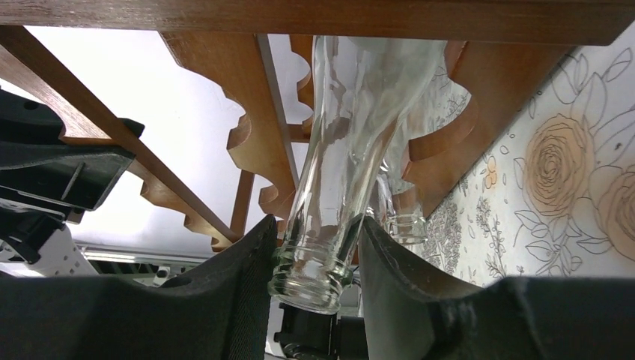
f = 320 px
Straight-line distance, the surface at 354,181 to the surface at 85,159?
Around 19 cm, point to point.

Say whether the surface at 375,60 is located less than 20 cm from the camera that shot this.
yes

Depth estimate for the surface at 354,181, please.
The depth is 13 cm.

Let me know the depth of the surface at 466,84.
The depth is 12 cm.

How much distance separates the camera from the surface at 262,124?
It's roughly 17 cm from the lens.

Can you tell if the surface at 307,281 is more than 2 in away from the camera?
yes

